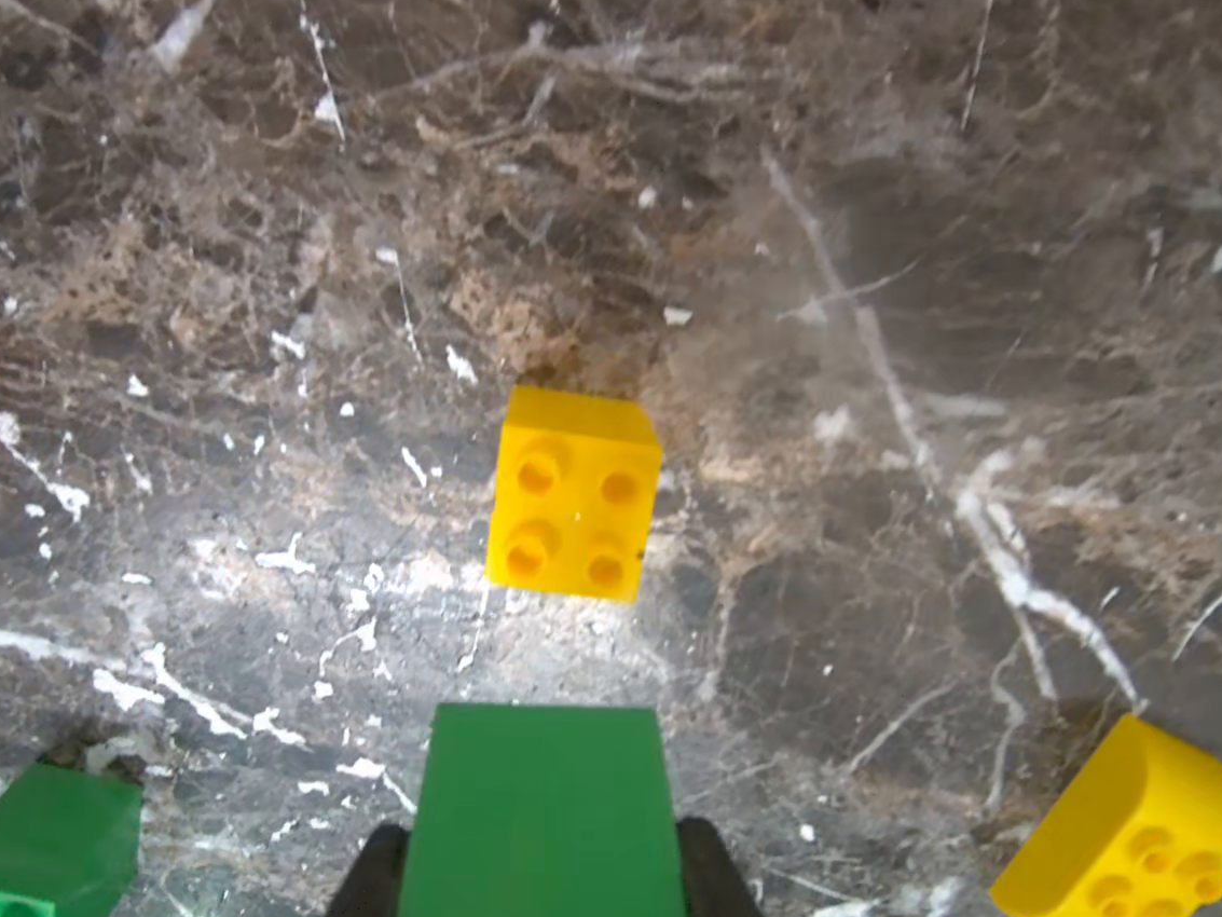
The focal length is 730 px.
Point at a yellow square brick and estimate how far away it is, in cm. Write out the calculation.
Location: (576, 493)
Endpoints: (495, 483), (654, 508)
Size in pixels = sqrt((654 - 495)^2 + (508 - 483)^2) = 161 px
Physical size: about 3.2 cm
Depth = focal length * physical size / size in pixels = 730 * 3.2 / 161 = 14.5 cm
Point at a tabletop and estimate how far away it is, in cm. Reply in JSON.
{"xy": [963, 142], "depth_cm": 16.0}
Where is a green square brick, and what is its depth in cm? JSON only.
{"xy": [30, 887], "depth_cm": 17.5}
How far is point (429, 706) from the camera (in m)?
0.20
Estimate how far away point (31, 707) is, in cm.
20.3
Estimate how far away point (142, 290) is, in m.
0.17
